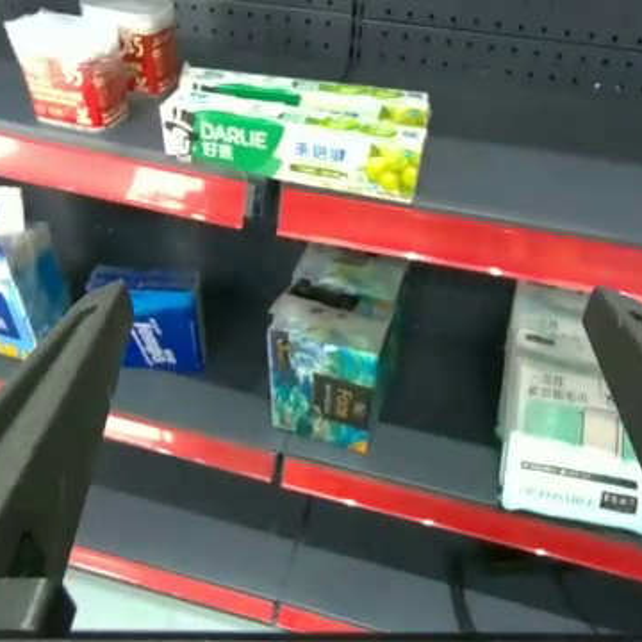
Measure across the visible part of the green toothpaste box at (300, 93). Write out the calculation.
Actual span ≈ 22.0 cm
Edges: (182, 79), (428, 110)
Apparent span = √((428 - 182)² + (110 - 79)²) = 248 px
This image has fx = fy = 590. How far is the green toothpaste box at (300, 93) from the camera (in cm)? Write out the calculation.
Depth = focal length · actual span / apparent span = 590 · 22.0 / 248 = 52.3 cm
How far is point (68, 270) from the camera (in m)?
1.071
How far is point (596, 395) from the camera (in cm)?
73.8
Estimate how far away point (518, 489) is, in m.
0.709
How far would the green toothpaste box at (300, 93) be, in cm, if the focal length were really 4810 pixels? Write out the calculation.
Depth = focal length · actual span / apparent span = 4810 · 22.0 / 248 = 426.7 cm
